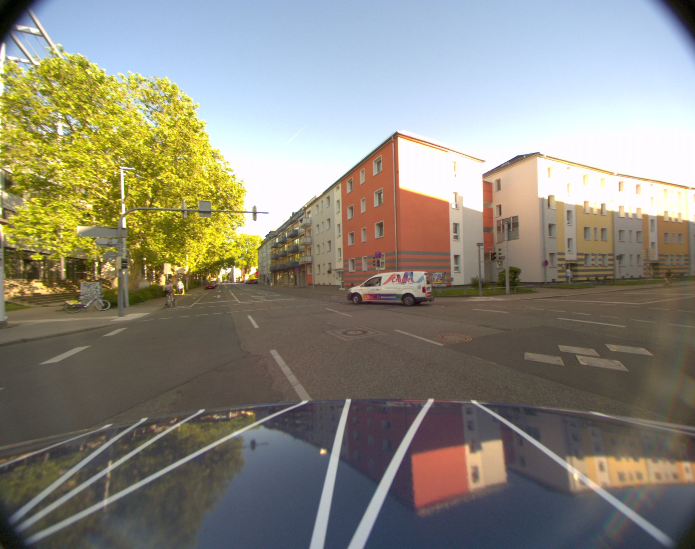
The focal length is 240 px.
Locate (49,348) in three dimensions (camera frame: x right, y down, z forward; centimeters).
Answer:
(-838, 199, 683)

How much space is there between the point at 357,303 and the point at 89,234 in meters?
13.9

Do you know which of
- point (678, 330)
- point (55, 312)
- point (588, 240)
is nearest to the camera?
point (678, 330)

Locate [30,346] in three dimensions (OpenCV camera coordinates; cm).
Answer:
(-933, 201, 714)

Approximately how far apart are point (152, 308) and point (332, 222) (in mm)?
19427

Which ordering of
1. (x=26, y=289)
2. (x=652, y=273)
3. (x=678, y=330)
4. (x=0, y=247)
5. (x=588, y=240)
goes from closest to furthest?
(x=678, y=330) < (x=0, y=247) < (x=26, y=289) < (x=588, y=240) < (x=652, y=273)

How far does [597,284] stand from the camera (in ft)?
80.6

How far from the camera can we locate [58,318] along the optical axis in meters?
12.0

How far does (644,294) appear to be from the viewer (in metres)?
16.7

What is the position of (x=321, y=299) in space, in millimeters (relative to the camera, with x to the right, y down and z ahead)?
(-2108, 1753, 18973)

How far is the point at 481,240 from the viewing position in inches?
896

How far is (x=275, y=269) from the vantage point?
56.0 meters

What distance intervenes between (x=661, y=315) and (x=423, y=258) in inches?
478

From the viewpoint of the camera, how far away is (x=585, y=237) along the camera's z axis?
2568 cm

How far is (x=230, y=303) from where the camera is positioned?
17.8 meters

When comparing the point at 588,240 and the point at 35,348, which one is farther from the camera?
the point at 588,240

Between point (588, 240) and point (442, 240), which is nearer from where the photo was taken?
point (442, 240)

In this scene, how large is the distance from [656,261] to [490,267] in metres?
20.9

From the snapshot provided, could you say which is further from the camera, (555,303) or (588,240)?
(588,240)

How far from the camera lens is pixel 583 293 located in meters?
18.4

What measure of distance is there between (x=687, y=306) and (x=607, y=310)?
4.45m

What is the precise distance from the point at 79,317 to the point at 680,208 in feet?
200

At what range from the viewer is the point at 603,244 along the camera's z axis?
26.2 meters
